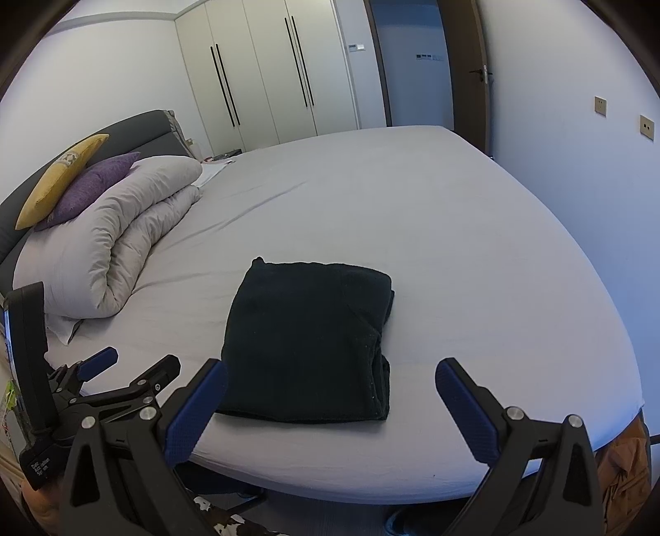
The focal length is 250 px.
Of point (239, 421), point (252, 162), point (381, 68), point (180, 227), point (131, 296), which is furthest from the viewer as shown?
point (381, 68)

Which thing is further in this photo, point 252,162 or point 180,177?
point 252,162

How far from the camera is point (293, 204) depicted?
2.436ft

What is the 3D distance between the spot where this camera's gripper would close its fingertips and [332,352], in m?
0.22

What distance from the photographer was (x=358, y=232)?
556 mm

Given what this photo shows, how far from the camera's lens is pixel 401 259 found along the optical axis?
0.46 m

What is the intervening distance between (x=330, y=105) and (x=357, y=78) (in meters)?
0.50

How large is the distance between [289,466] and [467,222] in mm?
568

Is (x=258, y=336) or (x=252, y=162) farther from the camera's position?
(x=252, y=162)

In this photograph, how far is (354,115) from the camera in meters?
1.98

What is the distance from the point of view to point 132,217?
0.65m

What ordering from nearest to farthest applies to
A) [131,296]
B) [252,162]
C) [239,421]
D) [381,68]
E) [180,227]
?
1. [239,421]
2. [131,296]
3. [180,227]
4. [252,162]
5. [381,68]

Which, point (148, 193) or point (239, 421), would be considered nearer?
point (239, 421)

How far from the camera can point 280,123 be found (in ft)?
6.73

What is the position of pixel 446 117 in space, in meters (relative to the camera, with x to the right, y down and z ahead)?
(1.397, -1.974, 2.290)

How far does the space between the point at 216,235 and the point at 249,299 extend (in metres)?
0.38

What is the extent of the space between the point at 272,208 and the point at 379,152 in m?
0.56

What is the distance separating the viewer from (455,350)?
0.30 metres

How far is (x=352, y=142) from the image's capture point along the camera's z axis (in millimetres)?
1218

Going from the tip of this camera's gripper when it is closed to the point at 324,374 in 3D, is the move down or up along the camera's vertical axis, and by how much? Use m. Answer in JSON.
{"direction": "down", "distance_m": 0.082}

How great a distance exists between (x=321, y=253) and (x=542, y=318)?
1.443 feet

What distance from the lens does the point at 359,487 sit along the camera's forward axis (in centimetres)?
21.2

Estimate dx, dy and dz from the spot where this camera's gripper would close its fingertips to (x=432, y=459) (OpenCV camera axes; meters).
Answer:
(0.113, 0.156, 0.082)

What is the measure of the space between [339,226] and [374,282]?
225 mm

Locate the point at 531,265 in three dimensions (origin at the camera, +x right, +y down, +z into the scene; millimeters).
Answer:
(390, -35, 375)

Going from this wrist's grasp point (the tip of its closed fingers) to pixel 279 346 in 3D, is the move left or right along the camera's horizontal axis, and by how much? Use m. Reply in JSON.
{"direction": "left", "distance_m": 0.074}

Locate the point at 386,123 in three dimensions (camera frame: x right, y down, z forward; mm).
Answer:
(622, -1744, 2305)
